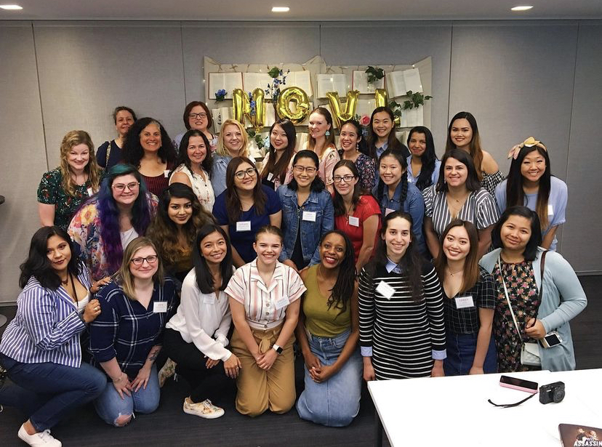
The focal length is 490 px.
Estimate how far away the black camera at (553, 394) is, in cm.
193.7
